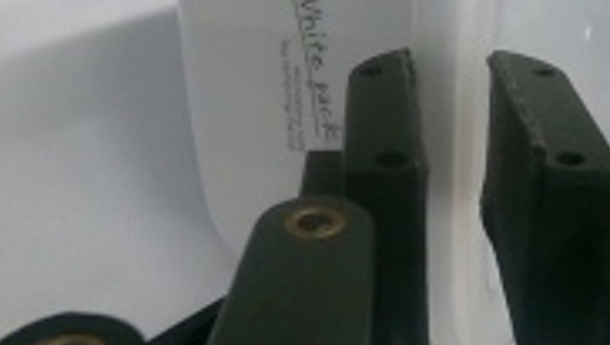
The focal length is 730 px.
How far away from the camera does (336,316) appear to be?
0.202ft

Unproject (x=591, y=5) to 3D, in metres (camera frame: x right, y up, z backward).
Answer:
(0.074, 0.043, -0.177)

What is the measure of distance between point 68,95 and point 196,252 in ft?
0.150

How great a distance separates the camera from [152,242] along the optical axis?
6.70 inches

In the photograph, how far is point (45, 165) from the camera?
0.161 meters

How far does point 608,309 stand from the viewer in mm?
77

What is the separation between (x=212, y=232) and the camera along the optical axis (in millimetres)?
181

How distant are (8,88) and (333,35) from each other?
0.072 m

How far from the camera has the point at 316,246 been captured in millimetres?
72

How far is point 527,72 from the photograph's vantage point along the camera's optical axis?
0.341 ft

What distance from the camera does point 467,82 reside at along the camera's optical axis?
11.4 centimetres

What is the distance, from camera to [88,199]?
164mm

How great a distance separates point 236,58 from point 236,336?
108mm

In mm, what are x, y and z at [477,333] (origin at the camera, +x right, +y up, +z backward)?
(32, -29, -132)

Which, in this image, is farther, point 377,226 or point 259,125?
point 259,125

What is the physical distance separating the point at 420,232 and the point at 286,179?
0.278ft

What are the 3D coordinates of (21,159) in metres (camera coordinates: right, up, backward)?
(-0.057, 0.003, -0.159)

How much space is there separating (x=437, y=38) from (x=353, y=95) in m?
0.021
